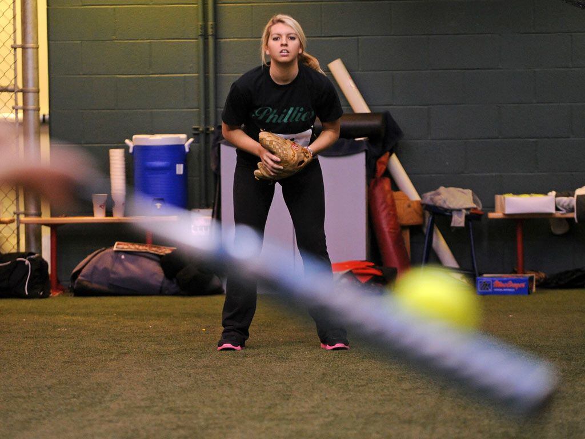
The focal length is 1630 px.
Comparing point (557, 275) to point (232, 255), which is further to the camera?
point (557, 275)

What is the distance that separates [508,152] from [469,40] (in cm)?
89

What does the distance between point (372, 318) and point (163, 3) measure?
175 inches

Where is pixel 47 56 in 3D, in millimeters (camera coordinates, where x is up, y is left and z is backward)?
(1232, 1849, -12320)

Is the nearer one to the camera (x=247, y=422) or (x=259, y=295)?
(x=247, y=422)

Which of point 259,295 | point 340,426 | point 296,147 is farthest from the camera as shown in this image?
point 259,295

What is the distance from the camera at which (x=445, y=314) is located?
29.2 feet

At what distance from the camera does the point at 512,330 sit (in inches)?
304

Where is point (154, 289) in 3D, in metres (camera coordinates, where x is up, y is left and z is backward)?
(-0.48, 0.95, -11.23)

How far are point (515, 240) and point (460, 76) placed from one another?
1299 millimetres

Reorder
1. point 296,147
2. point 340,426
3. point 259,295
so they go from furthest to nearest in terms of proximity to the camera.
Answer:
point 259,295 > point 296,147 > point 340,426

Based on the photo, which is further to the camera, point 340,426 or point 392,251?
point 392,251

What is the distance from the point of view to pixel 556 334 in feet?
24.5

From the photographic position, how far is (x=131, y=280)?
11219mm

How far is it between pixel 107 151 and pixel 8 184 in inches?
360

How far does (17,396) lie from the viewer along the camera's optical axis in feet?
16.7

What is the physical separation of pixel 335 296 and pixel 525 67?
5588 millimetres

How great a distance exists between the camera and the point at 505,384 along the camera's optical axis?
17.5 feet

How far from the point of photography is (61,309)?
32.1ft

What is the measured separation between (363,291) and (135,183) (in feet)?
7.47

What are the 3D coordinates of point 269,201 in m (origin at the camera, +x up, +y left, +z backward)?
(0.08, 0.10, -6.88)

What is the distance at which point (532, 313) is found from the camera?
901 centimetres

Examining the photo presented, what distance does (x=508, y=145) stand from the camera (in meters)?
12.2
